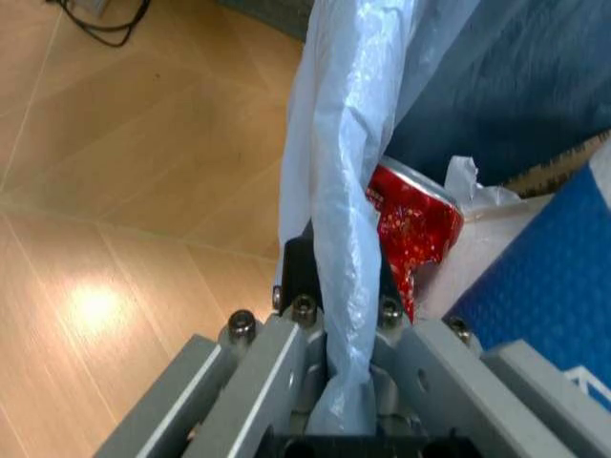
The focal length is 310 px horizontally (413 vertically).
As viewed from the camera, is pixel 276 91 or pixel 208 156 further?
pixel 276 91

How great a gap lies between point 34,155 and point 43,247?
17.4 cm

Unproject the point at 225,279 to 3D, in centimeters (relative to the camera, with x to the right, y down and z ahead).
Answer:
(-20.4, 9.7, 80.7)

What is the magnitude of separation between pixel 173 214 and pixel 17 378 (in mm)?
397

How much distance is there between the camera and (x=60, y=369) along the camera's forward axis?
655mm

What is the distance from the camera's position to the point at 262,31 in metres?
1.005

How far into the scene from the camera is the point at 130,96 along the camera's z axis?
82.9 cm

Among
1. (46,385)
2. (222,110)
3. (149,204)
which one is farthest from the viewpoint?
(222,110)

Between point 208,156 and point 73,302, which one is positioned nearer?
point 73,302

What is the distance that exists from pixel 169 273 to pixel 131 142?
0.279m

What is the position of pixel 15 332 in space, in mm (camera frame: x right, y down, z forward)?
(-607, 163, 648)

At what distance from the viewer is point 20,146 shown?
0.725 meters

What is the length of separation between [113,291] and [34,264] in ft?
0.540

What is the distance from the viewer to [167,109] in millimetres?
853

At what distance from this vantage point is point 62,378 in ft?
2.142

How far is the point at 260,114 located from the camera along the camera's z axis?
0.939 metres

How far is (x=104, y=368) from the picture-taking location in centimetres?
68.0
